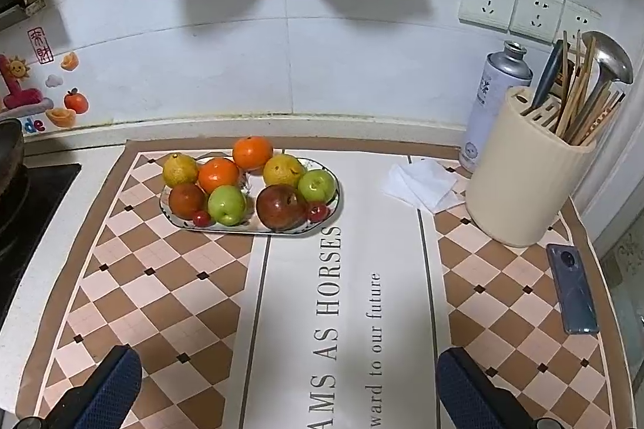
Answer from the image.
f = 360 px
Input: In a coordinate system for this image where y increases upward, would the dark red apple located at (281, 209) get a higher y value than the phone?
Output: Yes
Input: Suppose this photo were printed on window glass so it reads correctly from indoors. Seen from outdoors, is the dark red apple to the right or left of the phone?
Output: Right
Input: If the image is turned a quarter turn counterclockwise, does the dark red apple end up higher or lower than the phone?
Output: Lower
Input: Cropping away the upper part of the picture bit by bit, which of the dark red apple or the phone is the last to remain?
Output: The phone
